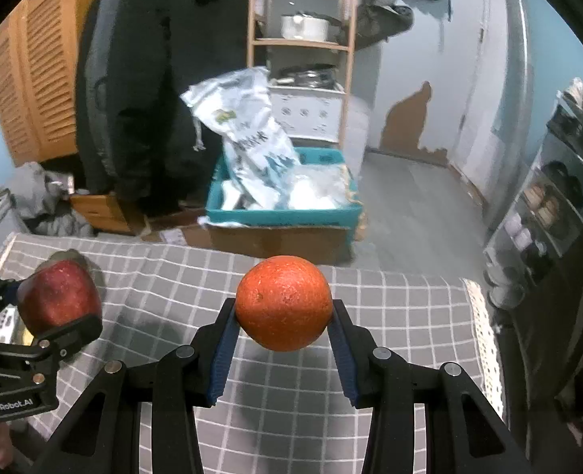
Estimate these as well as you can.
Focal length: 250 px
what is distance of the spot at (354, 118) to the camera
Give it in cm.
The depth is 97.9 cm.
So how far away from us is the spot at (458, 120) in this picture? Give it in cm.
128.8 cm or so.
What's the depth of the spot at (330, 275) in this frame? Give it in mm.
Roughly 374 mm from the viewpoint.
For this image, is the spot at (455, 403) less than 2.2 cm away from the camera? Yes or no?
no
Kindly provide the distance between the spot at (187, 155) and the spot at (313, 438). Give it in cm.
Best guess: 67.7 cm.
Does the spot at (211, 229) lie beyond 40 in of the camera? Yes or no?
no
